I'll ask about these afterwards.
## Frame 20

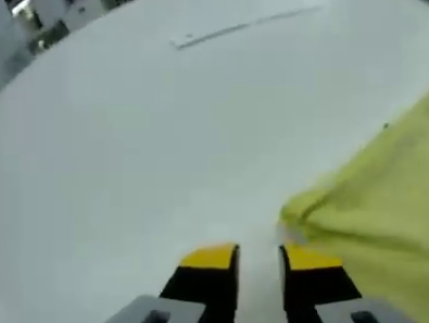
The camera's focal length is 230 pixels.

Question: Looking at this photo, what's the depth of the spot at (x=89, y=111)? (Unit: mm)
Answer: 311 mm.

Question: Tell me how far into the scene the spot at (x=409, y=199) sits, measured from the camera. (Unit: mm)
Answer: 137 mm.

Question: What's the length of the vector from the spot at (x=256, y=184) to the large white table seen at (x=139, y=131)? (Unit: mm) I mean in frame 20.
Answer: 148 mm.

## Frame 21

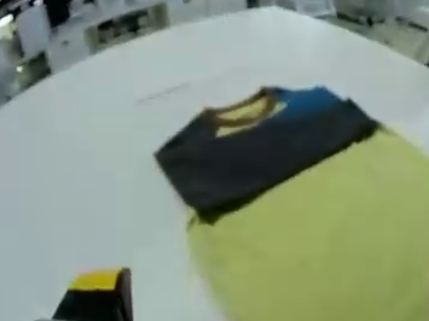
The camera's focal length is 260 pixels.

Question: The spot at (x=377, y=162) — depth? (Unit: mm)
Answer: 304 mm.

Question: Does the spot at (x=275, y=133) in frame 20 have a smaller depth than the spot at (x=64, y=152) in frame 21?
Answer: Yes.

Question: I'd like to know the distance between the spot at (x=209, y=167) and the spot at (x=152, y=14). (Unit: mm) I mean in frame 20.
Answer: 516 mm.

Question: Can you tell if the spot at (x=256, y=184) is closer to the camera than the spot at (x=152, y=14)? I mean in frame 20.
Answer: Yes.

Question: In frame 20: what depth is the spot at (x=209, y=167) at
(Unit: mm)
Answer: 206 mm.

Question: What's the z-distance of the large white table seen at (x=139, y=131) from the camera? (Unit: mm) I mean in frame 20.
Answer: 254 mm.

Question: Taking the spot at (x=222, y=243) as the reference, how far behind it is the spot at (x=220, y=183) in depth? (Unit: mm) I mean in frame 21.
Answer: 52 mm.

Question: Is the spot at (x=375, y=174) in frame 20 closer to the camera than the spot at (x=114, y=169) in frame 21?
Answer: Yes.

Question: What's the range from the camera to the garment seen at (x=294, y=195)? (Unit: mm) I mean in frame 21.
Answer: 296 mm.

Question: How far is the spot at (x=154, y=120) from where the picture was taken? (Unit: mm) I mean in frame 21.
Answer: 472 mm.

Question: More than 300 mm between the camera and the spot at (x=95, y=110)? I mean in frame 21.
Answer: Yes.

